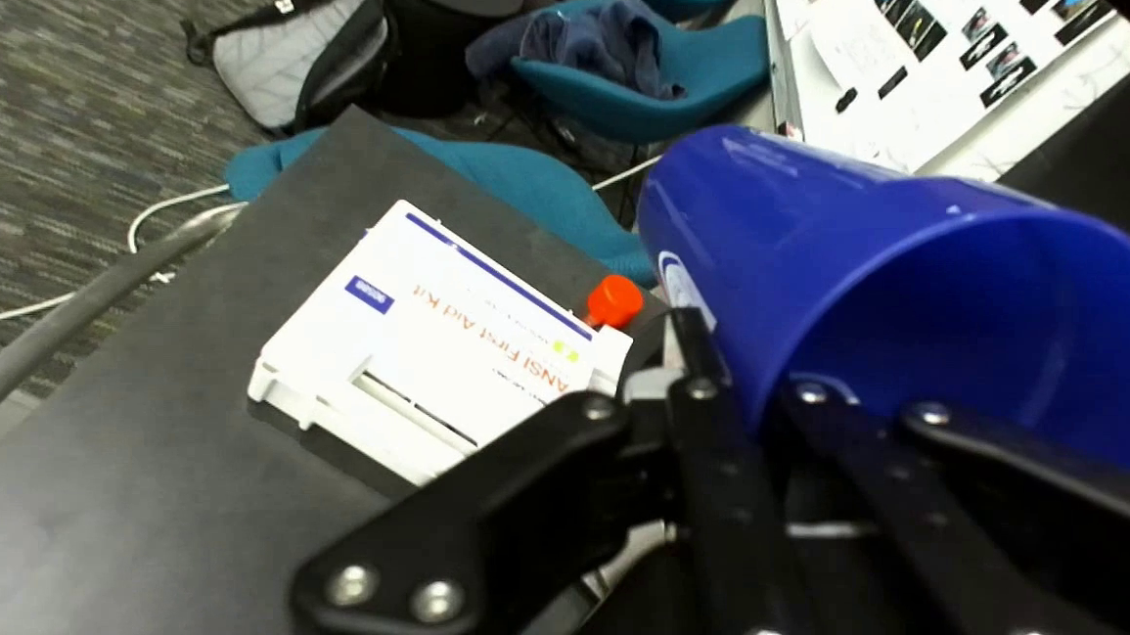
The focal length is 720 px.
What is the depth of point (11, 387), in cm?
52.5
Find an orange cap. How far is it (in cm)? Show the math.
Location: (613, 303)
Endpoints: (596, 288), (629, 321)
Apparent span = √((629 − 596)² + (321 − 288)²) = 47 px
Real span ≈ 5.1 cm
Depth = focal length × real span ÷ apparent span = 720 × 5.1 ÷ 47 = 78.1 cm
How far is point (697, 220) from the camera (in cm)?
19.1
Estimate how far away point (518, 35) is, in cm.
206.8
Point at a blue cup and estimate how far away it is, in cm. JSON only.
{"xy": [926, 289], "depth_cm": 19.9}
